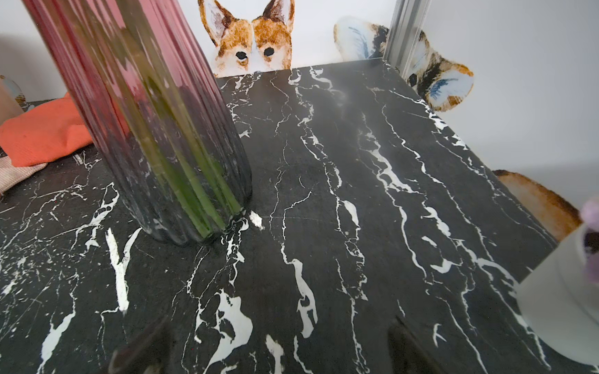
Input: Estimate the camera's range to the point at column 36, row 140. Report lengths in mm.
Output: 243
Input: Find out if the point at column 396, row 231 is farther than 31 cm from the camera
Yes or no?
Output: No
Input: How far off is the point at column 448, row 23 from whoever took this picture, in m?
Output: 0.351
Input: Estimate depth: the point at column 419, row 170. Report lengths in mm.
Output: 248
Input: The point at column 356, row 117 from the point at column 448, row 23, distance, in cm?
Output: 19.3
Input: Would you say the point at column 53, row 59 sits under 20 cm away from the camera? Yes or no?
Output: Yes
